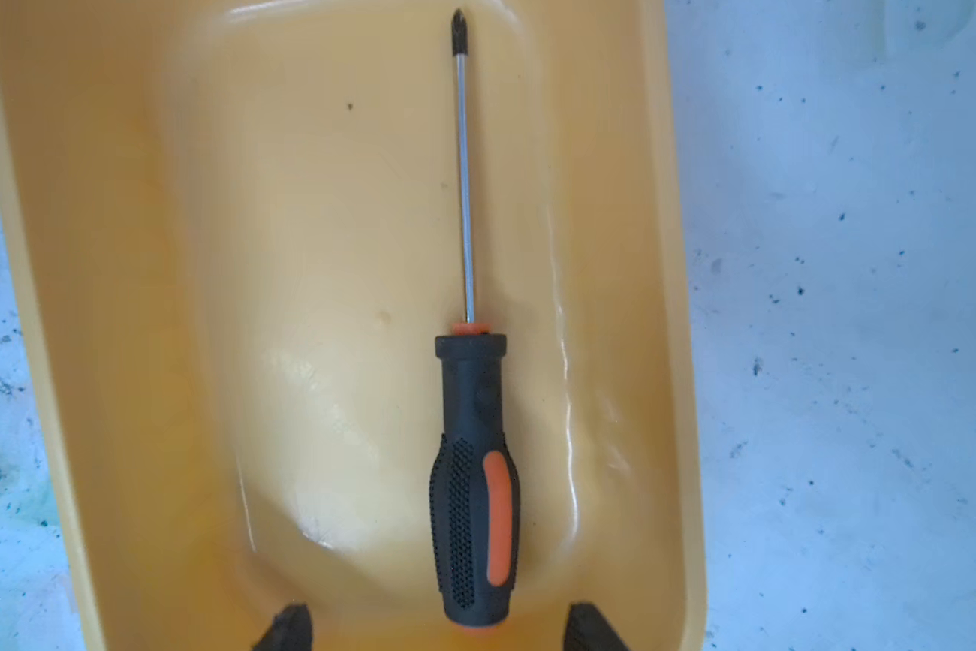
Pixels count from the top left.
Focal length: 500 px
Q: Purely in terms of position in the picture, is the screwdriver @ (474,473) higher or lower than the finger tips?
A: Higher.
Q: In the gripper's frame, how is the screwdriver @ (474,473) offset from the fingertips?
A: Right: 1.3 cm, down: 2.4 cm and forward: 6.6 cm.
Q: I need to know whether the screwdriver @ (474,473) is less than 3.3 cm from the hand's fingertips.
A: No.
